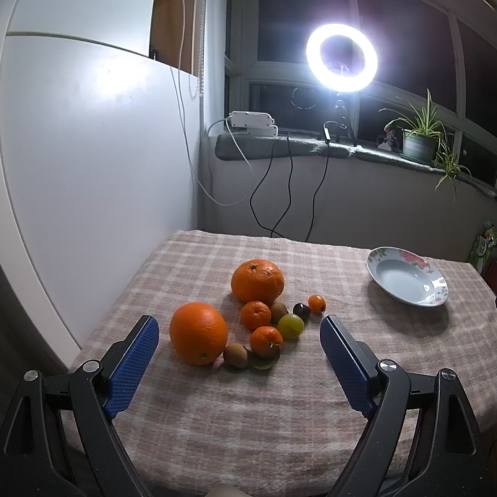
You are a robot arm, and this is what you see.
Operator: To pick up the tiny orange fruit @ column 266, row 338, how wide is it across?
Robot: 3.7 centimetres.
Operator: Give me the range from the camera to the tiny orange fruit @ column 266, row 338.
Robot: 24.1 centimetres.
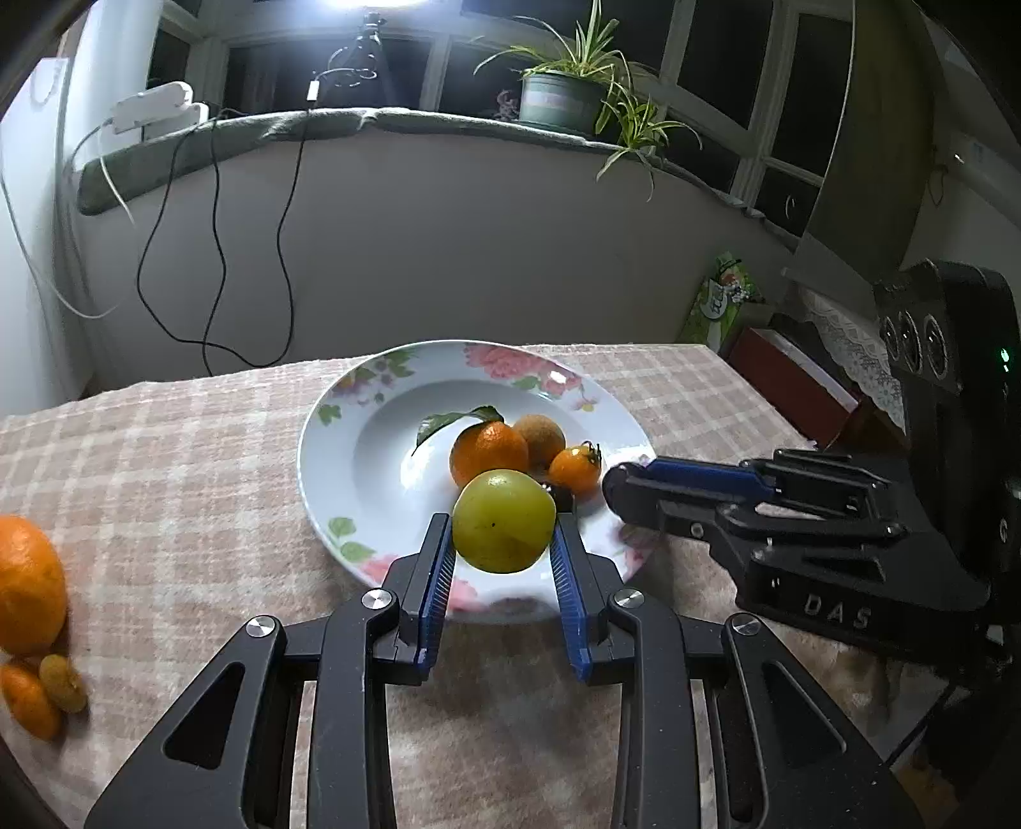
Operator: To pick up the green round fruit @ column 505, row 516, how wide is it across?
Robot: 2.9 centimetres.
Operator: Give me the range from the camera to the green round fruit @ column 505, row 516.
Robot: 10.5 centimetres.
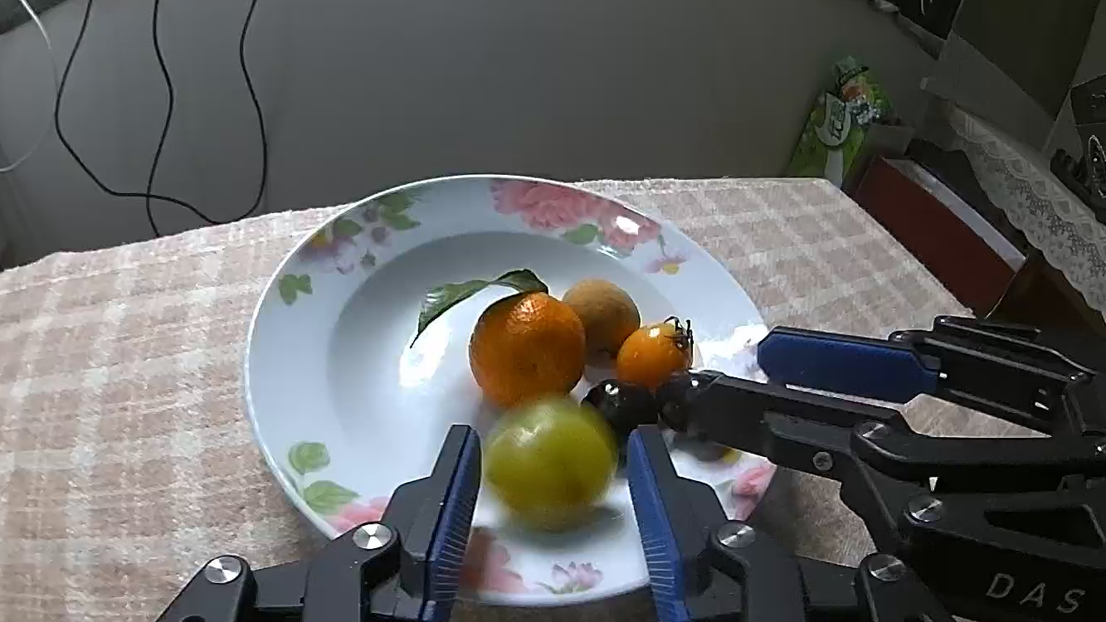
Operator: Give me the range from the camera to the plate @ column 349, row 406.
Robot: 14.5 centimetres.
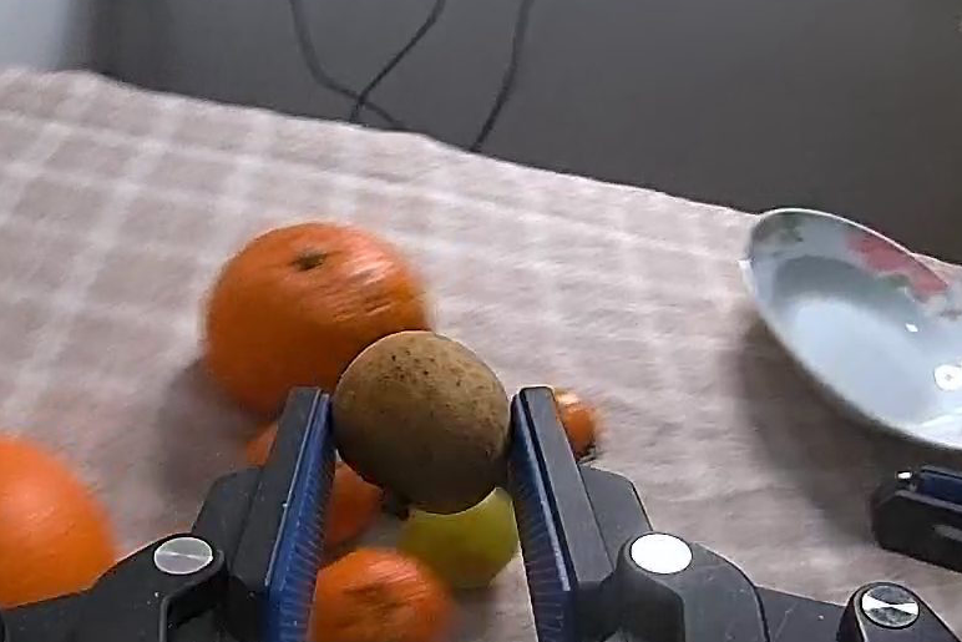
Operator: Give me the range from the camera to the small brown fruit @ column 419, row 410.
Robot: 10.7 centimetres.
